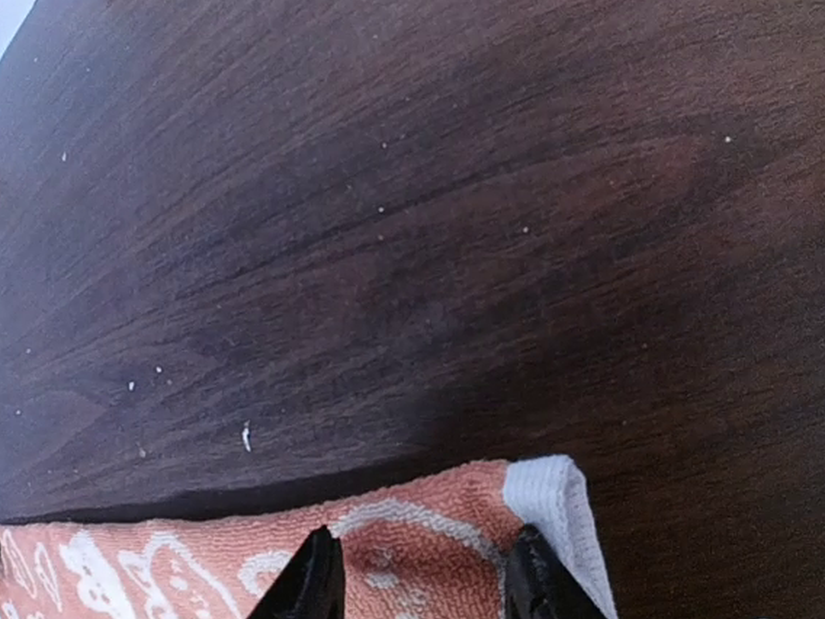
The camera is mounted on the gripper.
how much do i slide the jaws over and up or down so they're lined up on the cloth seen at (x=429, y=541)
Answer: Right 0.1cm and up 0.4cm.
